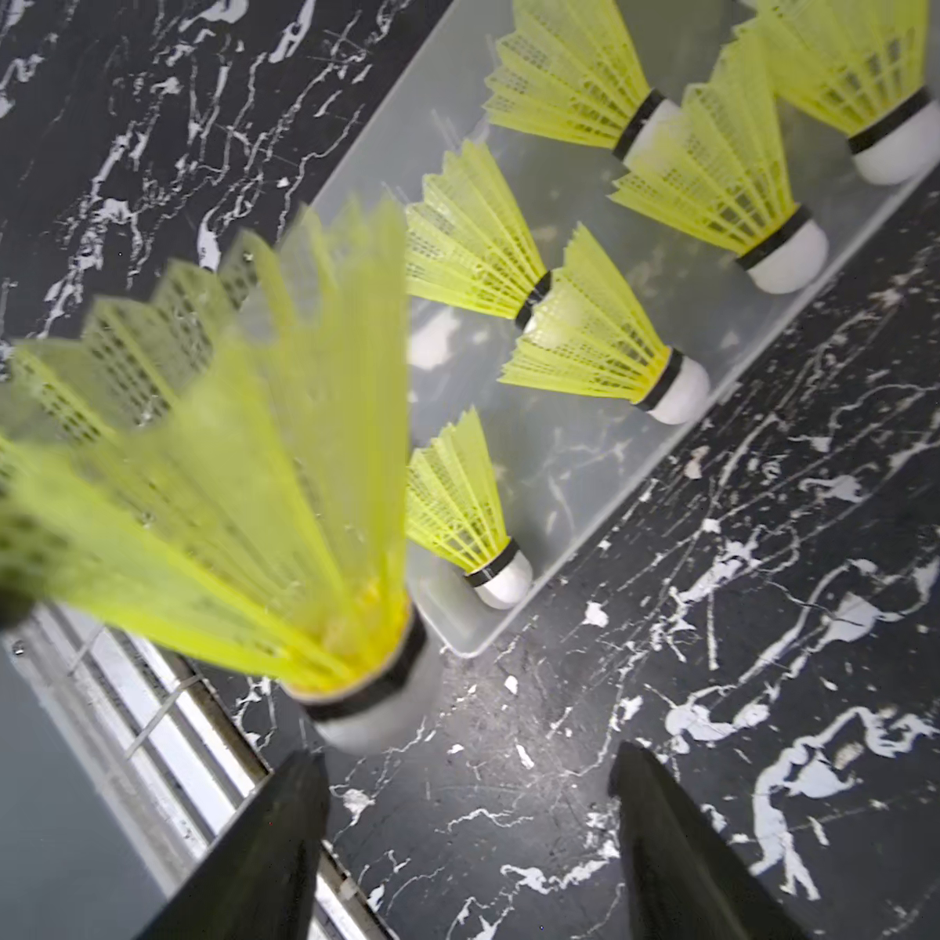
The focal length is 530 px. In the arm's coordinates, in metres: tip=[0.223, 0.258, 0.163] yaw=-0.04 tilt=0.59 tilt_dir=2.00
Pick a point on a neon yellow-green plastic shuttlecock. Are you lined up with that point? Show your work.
Neon yellow-green plastic shuttlecock: at (475, 265)
Going straight down, the gripper lands at: (571, 615)
Error right in the image ≈ -0.032 m
Error up in the image ≈ 0.136 m
Image right, in the arm's axes = (cos(yaw), sin(yaw)) = (cos(-0.04), sin(-0.04)) = (0.999, -0.040)
Image up, in the arm's axes = (-sin(yaw), cos(yaw)) = (0.040, 0.999)
Move = error right × image right + error up × image up = -0.032 × (0.999, -0.040) + 0.136 × (0.040, 0.999) = (-0.027, 0.137) m
New position = tip + move = (0.223, 0.258) + (-0.027, 0.137) = (0.196, 0.395) m
Distance to move = √((-0.027)² + 0.137²) = 0.140 m
Lined up (within 0.02 m)? 0.140 ≥ 0.02, so no
